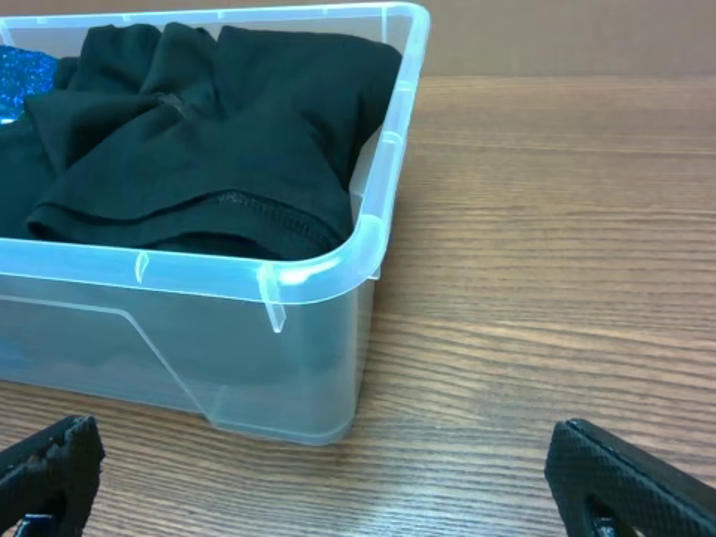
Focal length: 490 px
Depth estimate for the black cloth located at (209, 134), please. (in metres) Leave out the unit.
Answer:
0.19
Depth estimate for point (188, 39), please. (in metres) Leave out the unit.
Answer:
0.27
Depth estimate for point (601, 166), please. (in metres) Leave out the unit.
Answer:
0.42
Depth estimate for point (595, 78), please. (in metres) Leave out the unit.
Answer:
0.55
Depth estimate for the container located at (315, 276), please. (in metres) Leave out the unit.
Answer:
0.14
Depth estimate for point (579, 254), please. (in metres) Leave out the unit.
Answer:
0.34
